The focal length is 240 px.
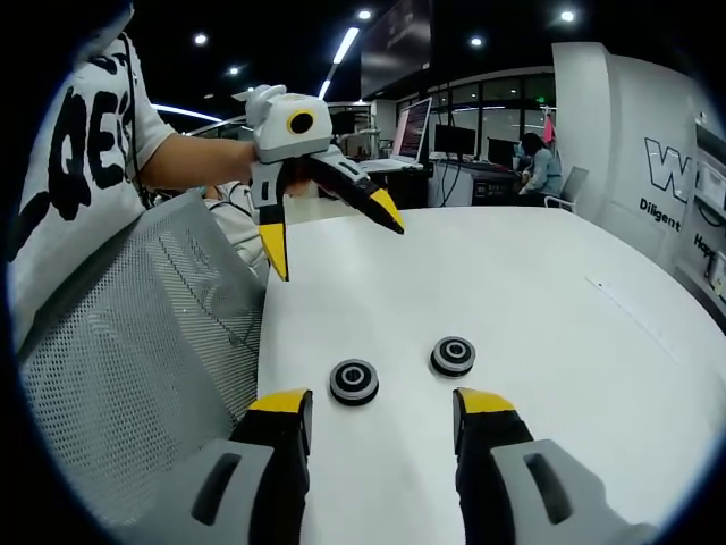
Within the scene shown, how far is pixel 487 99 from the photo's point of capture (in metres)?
2.64

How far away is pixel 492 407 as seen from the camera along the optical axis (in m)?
0.08

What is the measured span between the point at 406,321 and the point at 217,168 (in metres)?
0.31

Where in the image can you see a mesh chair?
(149, 342)

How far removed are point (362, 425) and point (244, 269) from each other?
0.27m

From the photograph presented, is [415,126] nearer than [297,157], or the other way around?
[297,157]

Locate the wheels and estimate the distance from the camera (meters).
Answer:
(354, 383), 0.188 meters

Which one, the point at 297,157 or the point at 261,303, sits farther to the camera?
the point at 261,303

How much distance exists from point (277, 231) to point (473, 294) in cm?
26.5

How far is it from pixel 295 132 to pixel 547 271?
45.6cm

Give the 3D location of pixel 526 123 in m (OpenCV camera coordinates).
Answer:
(2.064, -2.104, 2.237)

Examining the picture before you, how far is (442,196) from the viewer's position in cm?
211.3

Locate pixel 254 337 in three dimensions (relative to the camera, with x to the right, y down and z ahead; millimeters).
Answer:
(-152, 75, 275)

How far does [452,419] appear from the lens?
0.561 ft

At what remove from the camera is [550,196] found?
1458 mm

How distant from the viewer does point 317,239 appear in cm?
49.7

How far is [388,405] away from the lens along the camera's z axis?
0.19m

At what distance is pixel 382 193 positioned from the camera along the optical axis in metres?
0.22

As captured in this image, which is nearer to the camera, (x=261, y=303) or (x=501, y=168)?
(x=261, y=303)
